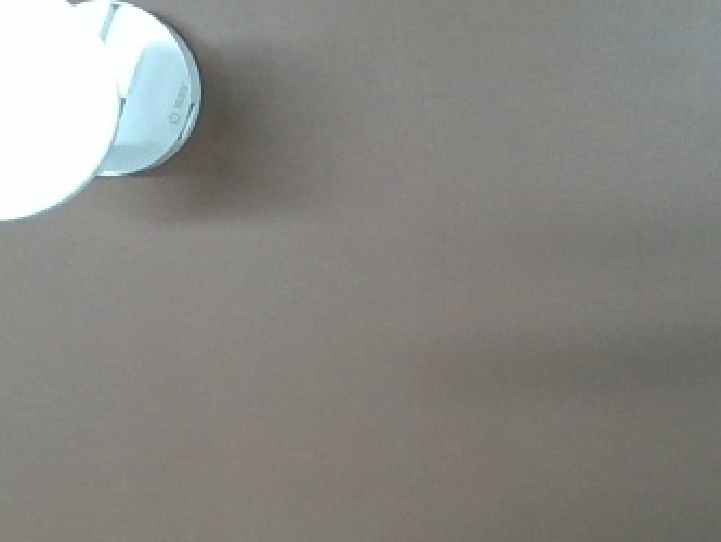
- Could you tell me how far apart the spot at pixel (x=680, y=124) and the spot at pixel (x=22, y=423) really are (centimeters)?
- About 54.2 centimeters, straight-line.
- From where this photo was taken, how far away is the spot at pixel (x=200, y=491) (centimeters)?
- 65.3 centimeters.
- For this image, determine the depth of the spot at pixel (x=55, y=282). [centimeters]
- Estimated at 62.6 centimeters.
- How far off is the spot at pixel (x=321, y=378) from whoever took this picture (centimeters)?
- About 63.8 centimeters.
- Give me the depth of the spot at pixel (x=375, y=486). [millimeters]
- It's about 652 millimeters away.
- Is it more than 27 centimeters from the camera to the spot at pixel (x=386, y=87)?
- Yes
